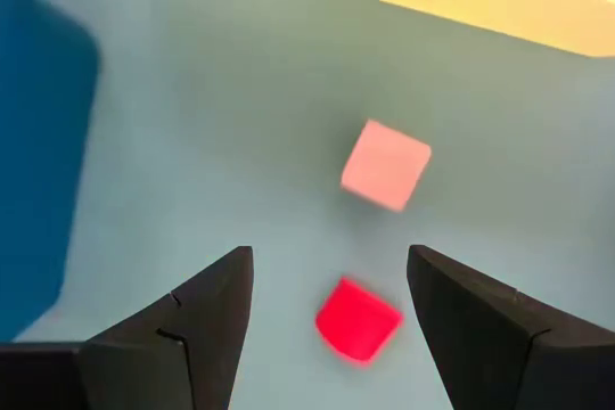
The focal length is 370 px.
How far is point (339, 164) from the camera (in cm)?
19.5
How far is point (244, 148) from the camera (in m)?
0.199
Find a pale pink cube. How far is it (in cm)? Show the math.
Location: (391, 157)
Edge pixels: (370, 199), (401, 133)
Apparent span = sqrt((401 - 370)^2 + (199 - 133)^2) = 73 px
Physical span ≈ 3.1 cm
Distance = focal length * physical span / apparent span = 370 * 3.1 / 73 = 15.7 cm
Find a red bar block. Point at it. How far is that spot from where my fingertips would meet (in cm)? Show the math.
Where the fingertips would meet: at (339, 267), depth ≈ 10.9 cm
Red bar block: at (358, 320), depth ≈ 19.5 cm
Ahead = object depth - fingertip depth = 19.5 - 10.9 = 8.6 cm
Right of the fingertips ≈ 1.8 cm
Down from the fingertips ≈ 4.3 cm
Distance = sqrt(ahead^2 + right^2 + down^2) = sqrt(8.6^2 + 1.8^2 + 4.3^2) = 9.8 cm
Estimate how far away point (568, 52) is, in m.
0.173
